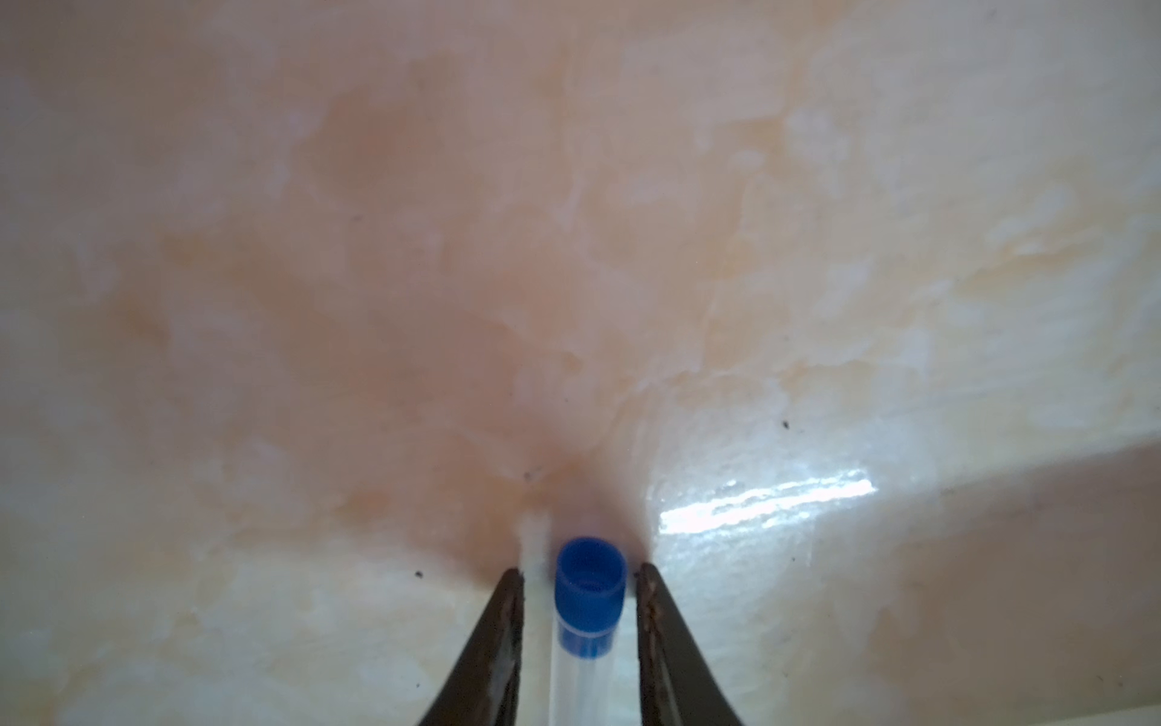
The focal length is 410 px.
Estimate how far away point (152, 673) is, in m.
0.110
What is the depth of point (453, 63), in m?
0.068
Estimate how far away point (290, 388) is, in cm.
8.5
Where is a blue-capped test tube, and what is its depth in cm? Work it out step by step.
Pixel: (590, 563)
Opposite edges: (554, 630), (614, 633)
Size in the image = √((614 - 554)² + (633 - 630)²) = 60 px
Physical size ≈ 1.3 cm
Distance = focal length × physical size / size in the image = 410 × 1.3 / 60 = 8.9 cm
